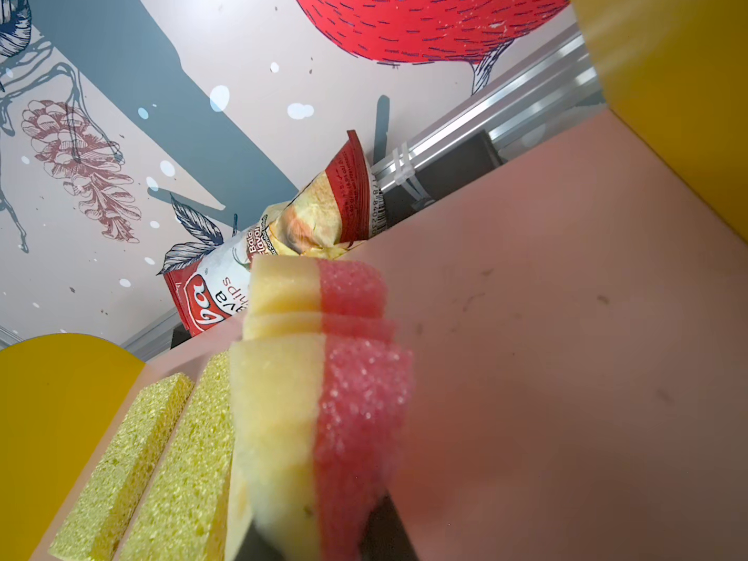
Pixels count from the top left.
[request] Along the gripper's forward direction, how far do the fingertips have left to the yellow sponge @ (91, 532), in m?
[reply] 0.070 meters
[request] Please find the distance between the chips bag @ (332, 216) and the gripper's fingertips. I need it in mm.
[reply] 175 millimeters
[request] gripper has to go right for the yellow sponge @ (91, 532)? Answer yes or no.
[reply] no
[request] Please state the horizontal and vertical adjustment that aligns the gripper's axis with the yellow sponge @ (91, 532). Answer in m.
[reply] 0.150 meters to the left; 0.163 meters down
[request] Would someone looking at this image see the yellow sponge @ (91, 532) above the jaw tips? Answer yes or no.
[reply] no
